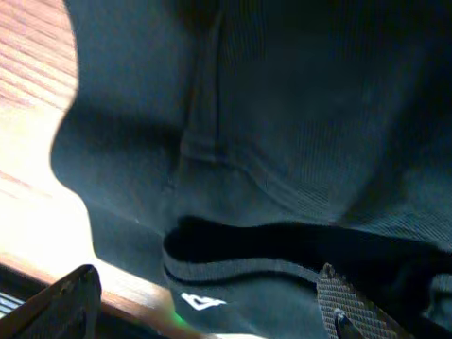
The camera sees the black cloth at (x=277, y=117) at a depth of 4.5 inches.
I need to move sideways to line up with the black cloth at (x=277, y=117), and the move is 1.0 inches right.
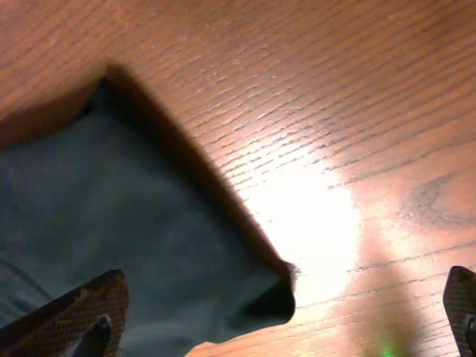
The camera sees the dark fabric at (x=86, y=208) at a depth of 8.0 inches.
I need to move sideways to line up with the dark fabric at (x=86, y=208), and the move is 5.0 inches left.
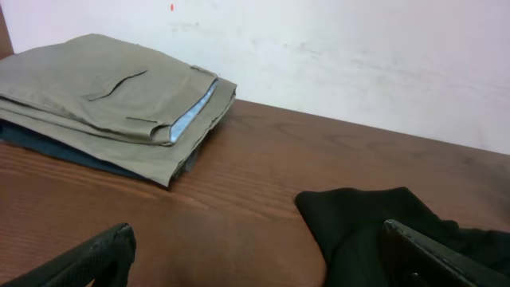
The camera sees the dark fabric at (x=346, y=214) at a depth of 13.6 inches.
I need to move sideways to line up with the dark fabric at (x=346, y=214), and the move is 4.7 inches right.
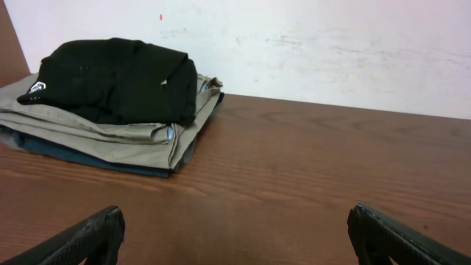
The camera sees the black cloth at (x=120, y=81) at a depth of 13.9 inches.
I need to move sideways to line up with the black cloth at (x=120, y=81), and the move is 6.8 inches left.
